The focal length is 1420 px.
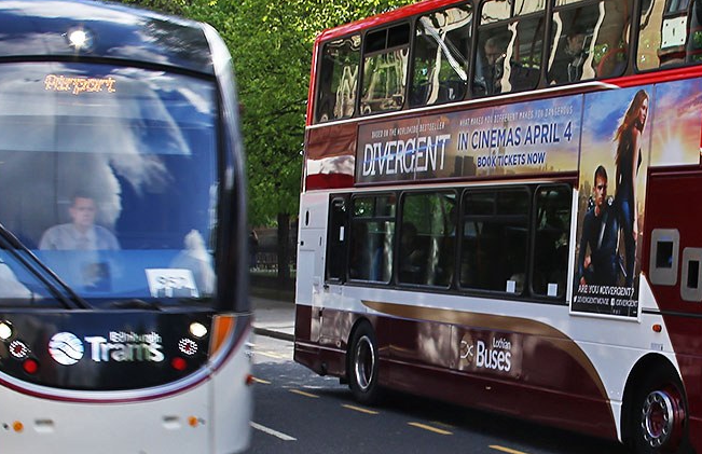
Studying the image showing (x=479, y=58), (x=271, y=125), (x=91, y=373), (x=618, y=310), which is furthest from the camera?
(x=271, y=125)

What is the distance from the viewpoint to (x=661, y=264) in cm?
1100

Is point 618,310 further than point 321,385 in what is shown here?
No

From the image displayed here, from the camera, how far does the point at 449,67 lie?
14841 mm

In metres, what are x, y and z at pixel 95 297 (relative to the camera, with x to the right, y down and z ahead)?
(-1.67, 0.46, 9.56)

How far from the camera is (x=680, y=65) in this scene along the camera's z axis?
10961 mm

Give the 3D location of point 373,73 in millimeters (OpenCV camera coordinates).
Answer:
(269, -1796, 16694)

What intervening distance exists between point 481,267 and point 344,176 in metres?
3.83

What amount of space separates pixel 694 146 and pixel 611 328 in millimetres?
1851

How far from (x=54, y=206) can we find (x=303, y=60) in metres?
25.4

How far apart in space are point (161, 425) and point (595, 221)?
431cm

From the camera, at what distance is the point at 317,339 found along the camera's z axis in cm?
1782

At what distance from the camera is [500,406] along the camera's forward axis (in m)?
13.5

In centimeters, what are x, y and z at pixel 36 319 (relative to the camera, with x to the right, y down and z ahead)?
(-203, 60, 943)

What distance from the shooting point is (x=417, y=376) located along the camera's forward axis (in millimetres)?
15082

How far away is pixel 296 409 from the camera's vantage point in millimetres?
15671

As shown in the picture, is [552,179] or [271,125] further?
[271,125]

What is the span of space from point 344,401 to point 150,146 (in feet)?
24.0

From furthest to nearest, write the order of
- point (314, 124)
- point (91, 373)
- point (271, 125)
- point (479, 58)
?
point (271, 125) → point (314, 124) → point (479, 58) → point (91, 373)

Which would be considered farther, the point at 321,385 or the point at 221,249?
the point at 321,385

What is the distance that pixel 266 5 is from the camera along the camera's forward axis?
33234 millimetres

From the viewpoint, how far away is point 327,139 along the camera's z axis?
17.9m

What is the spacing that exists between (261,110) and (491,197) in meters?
21.4
